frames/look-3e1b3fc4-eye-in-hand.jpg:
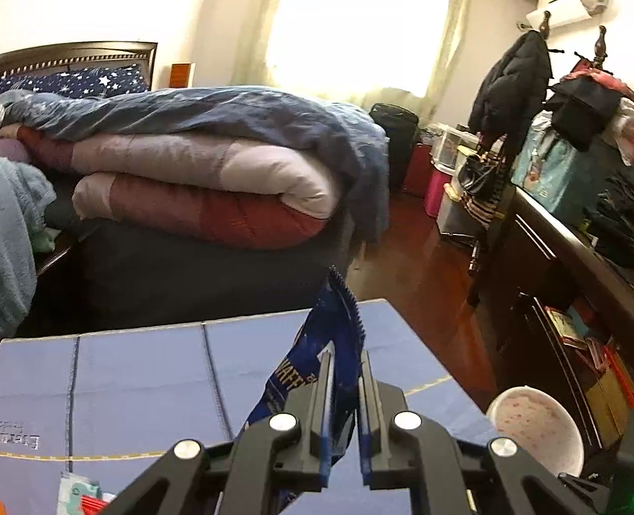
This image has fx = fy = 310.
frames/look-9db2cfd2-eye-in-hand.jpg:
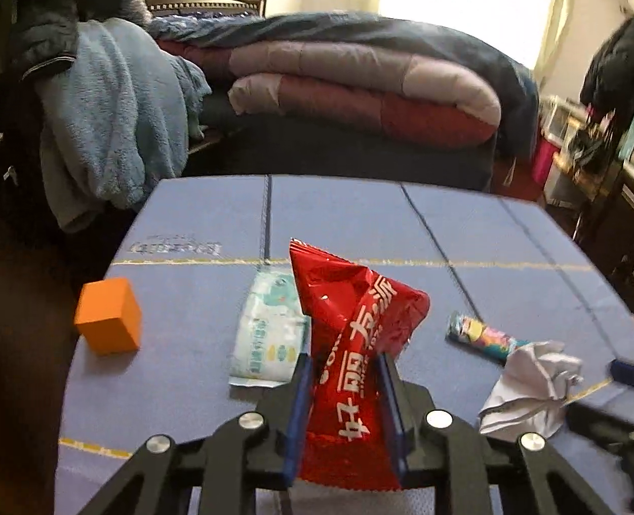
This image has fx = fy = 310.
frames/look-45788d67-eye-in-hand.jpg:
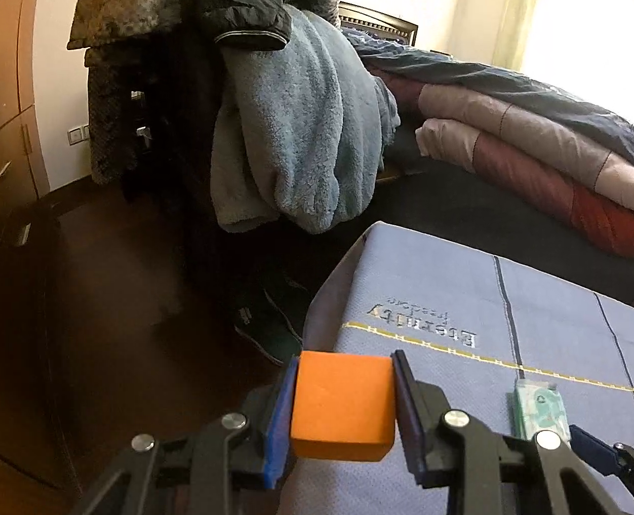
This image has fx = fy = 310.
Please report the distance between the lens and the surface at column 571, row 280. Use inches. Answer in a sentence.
The photo places the surface at column 571, row 280 at a depth of 16.6 inches.
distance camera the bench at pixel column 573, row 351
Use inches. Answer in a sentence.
The bench at pixel column 573, row 351 lies at roughly 8.2 inches from the camera.
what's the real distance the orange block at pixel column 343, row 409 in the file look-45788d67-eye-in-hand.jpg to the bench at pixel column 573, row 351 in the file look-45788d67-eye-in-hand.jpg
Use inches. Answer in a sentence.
The actual distance between the orange block at pixel column 343, row 409 in the file look-45788d67-eye-in-hand.jpg and the bench at pixel column 573, row 351 in the file look-45788d67-eye-in-hand.jpg is close to 10.3 inches.
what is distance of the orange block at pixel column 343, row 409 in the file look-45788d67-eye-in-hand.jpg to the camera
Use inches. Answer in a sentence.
The z-distance from the camera to the orange block at pixel column 343, row 409 in the file look-45788d67-eye-in-hand.jpg is 3.7 inches.
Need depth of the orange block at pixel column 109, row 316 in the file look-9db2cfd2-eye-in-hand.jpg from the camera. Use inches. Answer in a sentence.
The camera is separated from the orange block at pixel column 109, row 316 in the file look-9db2cfd2-eye-in-hand.jpg by 6.0 inches.
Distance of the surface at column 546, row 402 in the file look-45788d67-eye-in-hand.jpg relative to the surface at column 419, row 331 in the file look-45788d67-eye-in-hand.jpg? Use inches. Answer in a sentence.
The distance separating the surface at column 419, row 331 in the file look-45788d67-eye-in-hand.jpg and the surface at column 546, row 402 in the file look-45788d67-eye-in-hand.jpg is roughly 4.5 inches.
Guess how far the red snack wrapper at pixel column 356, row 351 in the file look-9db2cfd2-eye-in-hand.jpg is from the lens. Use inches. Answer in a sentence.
The red snack wrapper at pixel column 356, row 351 in the file look-9db2cfd2-eye-in-hand.jpg appears at a camera distance of 4.1 inches.
